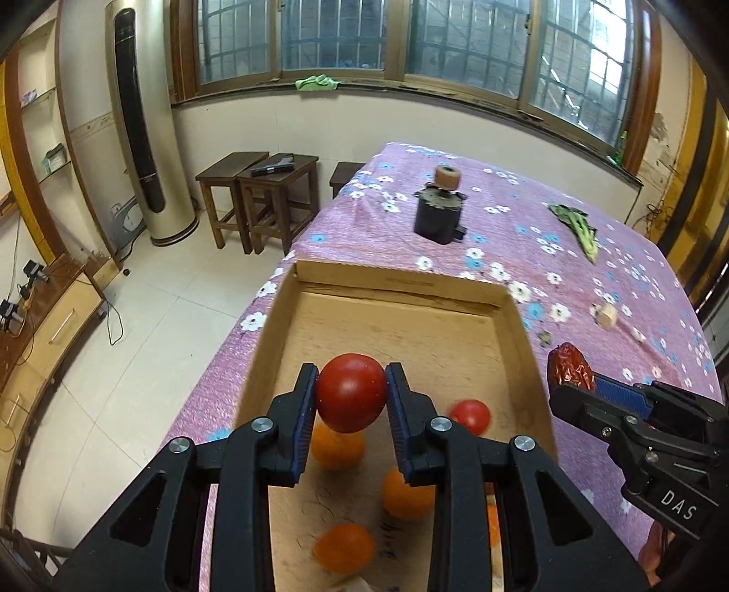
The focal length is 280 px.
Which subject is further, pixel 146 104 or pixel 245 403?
pixel 146 104

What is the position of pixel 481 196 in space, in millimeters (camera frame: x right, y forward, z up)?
(242, 457, 191)

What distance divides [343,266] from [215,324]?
1.11m

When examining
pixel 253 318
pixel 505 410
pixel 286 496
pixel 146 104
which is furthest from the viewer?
pixel 146 104

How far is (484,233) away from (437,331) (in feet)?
0.69

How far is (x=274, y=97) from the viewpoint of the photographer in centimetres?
113.6

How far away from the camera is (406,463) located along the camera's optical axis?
6.9 centimetres

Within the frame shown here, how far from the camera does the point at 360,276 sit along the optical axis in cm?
24.1

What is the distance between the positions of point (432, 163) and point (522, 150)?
84.8 centimetres

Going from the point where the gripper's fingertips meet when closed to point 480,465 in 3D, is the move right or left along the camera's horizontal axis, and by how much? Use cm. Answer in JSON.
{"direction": "right", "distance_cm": 3.4}

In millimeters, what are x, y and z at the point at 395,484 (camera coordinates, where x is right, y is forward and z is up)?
(24, 128, -101)

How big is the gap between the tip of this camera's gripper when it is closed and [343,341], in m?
0.10

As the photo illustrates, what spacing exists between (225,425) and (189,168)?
1.98 m

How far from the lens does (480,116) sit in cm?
95.0

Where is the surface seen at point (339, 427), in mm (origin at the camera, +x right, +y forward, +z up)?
(-5, 105, -52)

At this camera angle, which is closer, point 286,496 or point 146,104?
point 286,496

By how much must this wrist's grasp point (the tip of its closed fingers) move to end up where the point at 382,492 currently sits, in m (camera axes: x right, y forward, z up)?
(0.018, 0.000, -0.074)

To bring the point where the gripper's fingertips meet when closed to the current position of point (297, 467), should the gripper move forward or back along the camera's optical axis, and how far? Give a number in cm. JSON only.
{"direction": "back", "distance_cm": 6.2}

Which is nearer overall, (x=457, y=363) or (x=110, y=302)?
(x=457, y=363)

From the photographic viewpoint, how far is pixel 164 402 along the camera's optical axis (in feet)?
2.90

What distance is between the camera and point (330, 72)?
108.9 cm

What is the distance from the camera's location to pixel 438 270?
0.29 metres

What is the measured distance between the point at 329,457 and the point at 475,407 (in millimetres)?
100

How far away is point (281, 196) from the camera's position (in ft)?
4.07

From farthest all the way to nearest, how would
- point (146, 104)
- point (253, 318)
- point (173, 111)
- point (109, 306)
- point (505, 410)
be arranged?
1. point (173, 111)
2. point (109, 306)
3. point (146, 104)
4. point (253, 318)
5. point (505, 410)

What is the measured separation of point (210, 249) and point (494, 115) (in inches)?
65.33

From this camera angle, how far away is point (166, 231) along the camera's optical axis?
4.885ft
